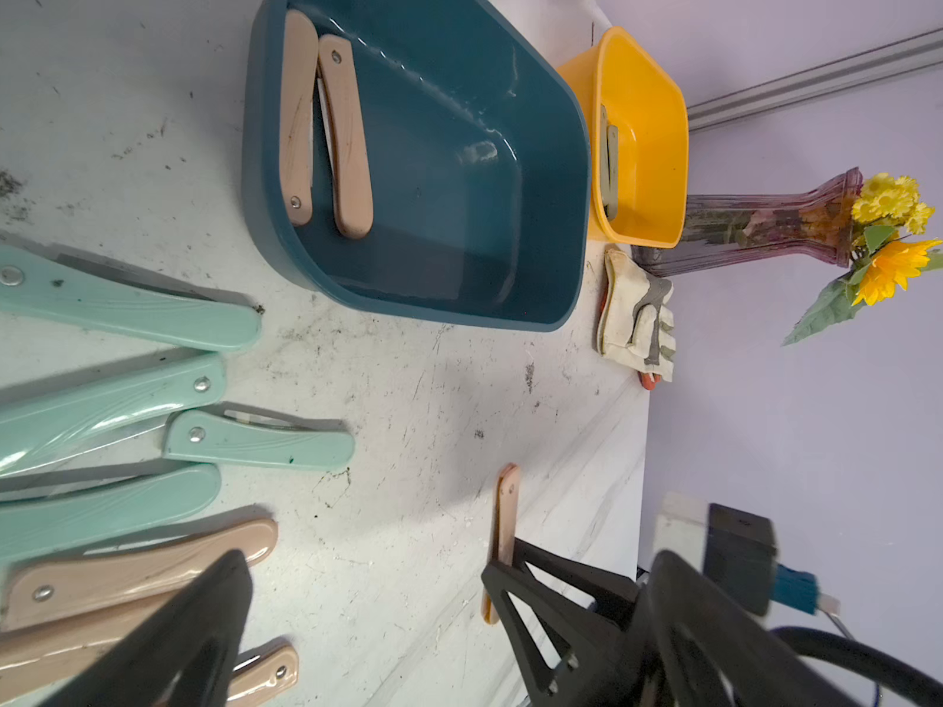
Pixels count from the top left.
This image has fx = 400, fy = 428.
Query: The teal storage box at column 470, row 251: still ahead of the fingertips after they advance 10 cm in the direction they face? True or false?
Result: True.
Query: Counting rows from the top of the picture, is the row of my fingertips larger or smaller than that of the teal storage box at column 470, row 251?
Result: The row number is larger for the fingertips.
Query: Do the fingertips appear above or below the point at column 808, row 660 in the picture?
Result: The fingertips appear above the point at column 808, row 660 in the picture.
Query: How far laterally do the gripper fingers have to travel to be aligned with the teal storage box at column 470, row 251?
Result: Just about 1.2 cm right.
